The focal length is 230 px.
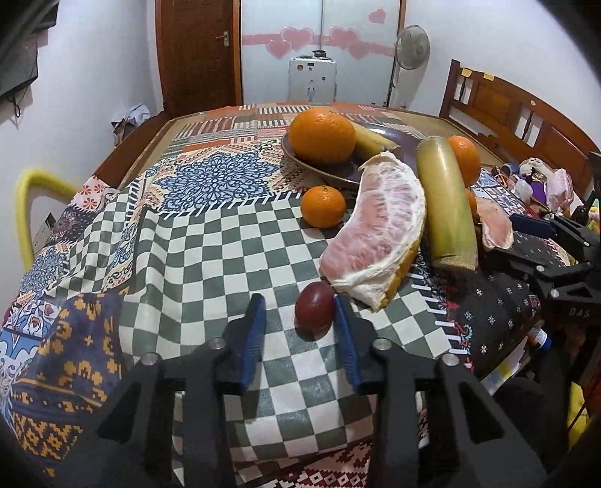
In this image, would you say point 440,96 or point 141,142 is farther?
point 440,96

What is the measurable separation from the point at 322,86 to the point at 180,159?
5.273 feet

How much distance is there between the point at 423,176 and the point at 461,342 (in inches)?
4.73

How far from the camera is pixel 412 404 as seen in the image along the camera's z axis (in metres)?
0.047

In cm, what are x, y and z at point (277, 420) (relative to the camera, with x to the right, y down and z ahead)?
(-1.1, 8.1, 8.1)

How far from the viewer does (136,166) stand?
626 millimetres

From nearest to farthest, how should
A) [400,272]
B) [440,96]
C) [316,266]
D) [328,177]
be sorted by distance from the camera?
[400,272] → [316,266] → [328,177] → [440,96]

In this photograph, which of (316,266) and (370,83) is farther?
(370,83)

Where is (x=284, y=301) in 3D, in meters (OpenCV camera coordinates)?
(-0.009, 0.034, 0.129)

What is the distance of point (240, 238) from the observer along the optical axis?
0.539 feet

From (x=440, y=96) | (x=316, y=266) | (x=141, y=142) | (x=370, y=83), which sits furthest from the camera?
(x=370, y=83)

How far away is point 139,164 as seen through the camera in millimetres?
641

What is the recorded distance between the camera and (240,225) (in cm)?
17.4

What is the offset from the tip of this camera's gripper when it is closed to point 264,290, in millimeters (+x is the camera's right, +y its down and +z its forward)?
(-21, -6, 4)

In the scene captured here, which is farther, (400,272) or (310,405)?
(400,272)

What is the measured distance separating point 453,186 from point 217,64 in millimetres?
2668

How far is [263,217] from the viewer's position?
0.181 metres

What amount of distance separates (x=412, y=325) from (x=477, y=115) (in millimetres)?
1658

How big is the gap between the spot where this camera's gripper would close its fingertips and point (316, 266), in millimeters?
27

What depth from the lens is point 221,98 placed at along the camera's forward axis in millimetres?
2085

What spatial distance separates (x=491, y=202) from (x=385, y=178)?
5.18 inches

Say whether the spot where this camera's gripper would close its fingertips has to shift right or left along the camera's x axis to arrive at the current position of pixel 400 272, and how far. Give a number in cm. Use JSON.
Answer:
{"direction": "right", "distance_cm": 5.9}

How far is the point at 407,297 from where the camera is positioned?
13.0 centimetres

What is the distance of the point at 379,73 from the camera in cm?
167.3

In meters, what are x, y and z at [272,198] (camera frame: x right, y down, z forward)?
(-0.026, -0.039, 0.202)

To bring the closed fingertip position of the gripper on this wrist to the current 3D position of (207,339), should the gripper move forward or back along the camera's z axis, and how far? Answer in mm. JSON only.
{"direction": "back", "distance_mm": 20}

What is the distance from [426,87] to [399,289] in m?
2.102
